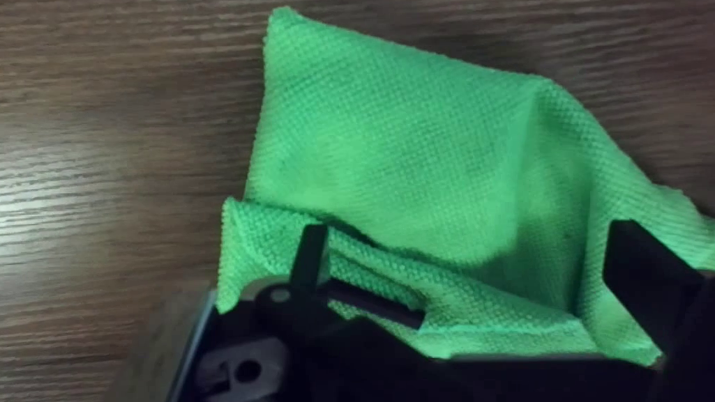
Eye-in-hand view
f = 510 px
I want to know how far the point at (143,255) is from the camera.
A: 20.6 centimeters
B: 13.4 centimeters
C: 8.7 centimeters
A
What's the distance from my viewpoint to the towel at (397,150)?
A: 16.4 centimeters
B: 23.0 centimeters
A
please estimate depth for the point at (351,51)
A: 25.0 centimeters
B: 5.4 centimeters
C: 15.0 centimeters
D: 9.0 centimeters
C
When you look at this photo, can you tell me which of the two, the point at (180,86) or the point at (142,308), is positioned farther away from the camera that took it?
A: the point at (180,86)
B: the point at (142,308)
B
